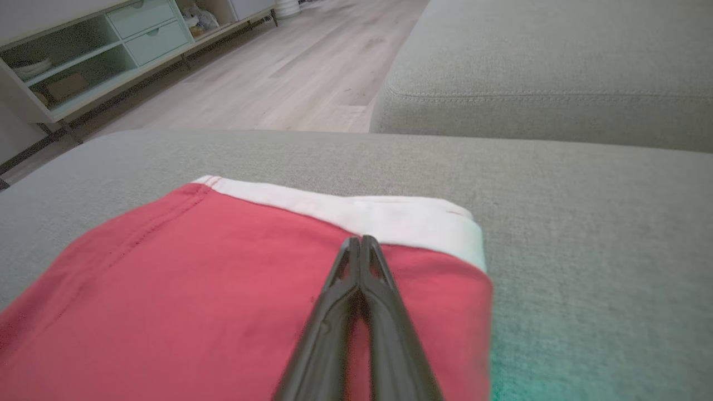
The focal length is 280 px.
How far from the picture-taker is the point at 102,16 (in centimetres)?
135.1

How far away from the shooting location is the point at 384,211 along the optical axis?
0.119m

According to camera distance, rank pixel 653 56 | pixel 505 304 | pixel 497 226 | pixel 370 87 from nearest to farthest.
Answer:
1. pixel 505 304
2. pixel 497 226
3. pixel 653 56
4. pixel 370 87

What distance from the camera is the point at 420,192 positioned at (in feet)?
0.512

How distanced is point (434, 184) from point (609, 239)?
84 millimetres

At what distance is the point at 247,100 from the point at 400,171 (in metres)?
1.415

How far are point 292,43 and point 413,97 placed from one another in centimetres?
201.5

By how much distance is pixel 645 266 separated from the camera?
4.04 inches

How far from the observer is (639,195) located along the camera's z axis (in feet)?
0.431

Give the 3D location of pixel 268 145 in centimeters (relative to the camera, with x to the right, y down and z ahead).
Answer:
(-7.8, -6.9, 24.3)

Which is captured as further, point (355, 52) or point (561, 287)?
point (355, 52)

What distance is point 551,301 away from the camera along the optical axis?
3.91 inches

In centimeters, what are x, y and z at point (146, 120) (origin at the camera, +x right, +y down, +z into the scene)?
(-111.5, -54.0, 142.0)

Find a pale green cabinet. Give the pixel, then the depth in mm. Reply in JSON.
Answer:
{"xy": [84, 56], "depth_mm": 1350}

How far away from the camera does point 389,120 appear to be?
1.230 ft

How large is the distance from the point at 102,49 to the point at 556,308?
7.100 feet

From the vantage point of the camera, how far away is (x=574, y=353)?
86mm

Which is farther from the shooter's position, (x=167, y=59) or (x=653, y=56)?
(x=167, y=59)

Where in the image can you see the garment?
(195,289)
